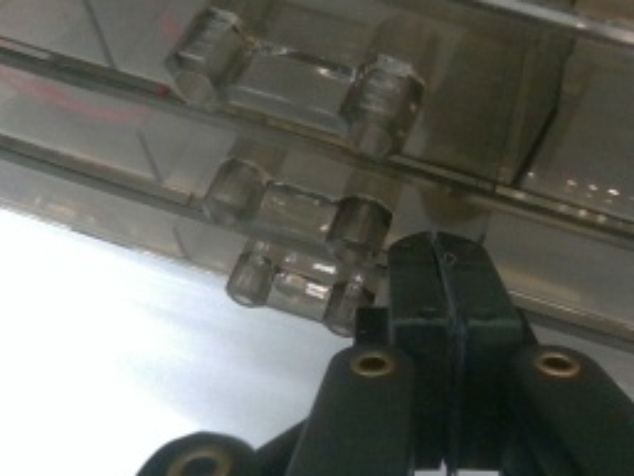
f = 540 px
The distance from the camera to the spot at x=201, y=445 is 6.1 cm.
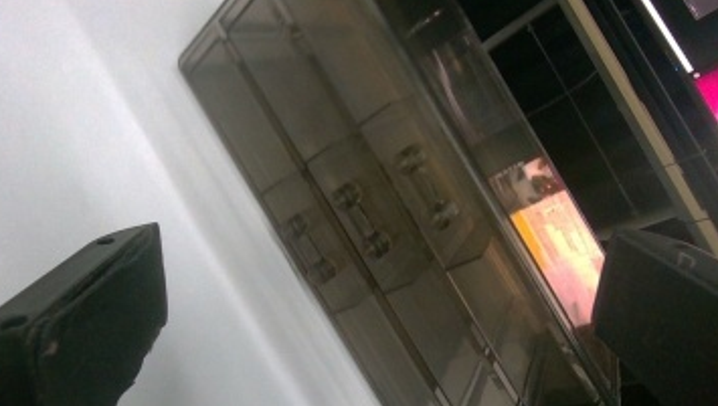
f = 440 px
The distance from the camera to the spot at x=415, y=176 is 17.8 cm.
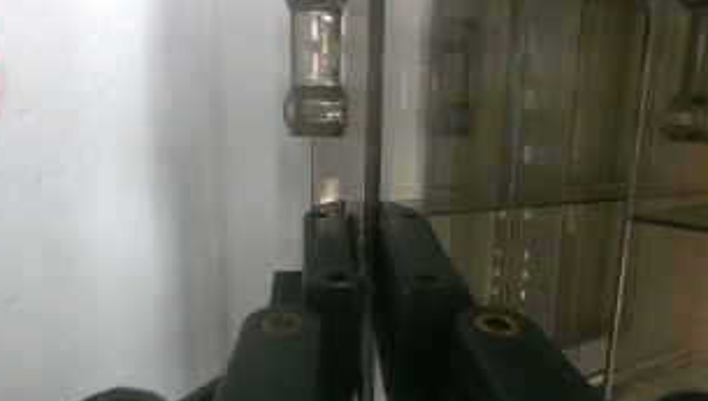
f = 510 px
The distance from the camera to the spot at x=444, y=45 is 16.9 cm.
